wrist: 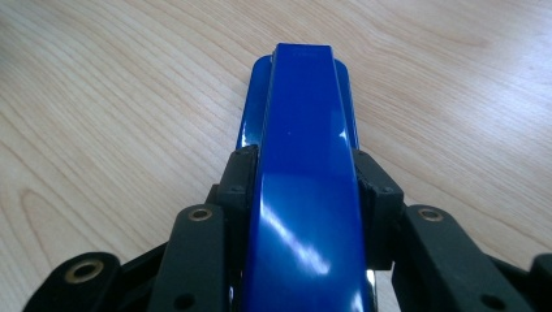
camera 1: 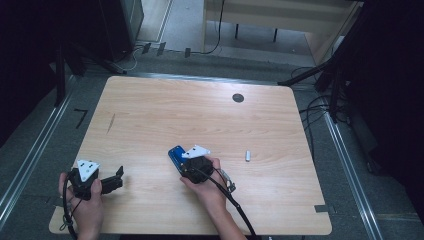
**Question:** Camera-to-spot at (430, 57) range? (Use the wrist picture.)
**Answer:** 16.0 cm

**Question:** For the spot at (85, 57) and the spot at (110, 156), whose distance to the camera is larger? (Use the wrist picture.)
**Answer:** The spot at (85, 57)

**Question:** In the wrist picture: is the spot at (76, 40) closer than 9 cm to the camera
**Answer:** No

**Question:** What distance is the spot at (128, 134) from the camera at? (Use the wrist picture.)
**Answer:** 13.7 cm

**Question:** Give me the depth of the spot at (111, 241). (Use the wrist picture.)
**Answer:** 11.4 cm

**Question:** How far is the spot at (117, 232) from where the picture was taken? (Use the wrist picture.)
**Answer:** 11.6 cm

